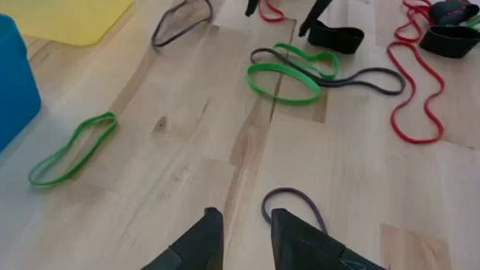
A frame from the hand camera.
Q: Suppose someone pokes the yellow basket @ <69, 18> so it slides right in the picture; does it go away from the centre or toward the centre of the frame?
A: Toward the centre
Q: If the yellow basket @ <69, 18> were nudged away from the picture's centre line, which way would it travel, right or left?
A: Left
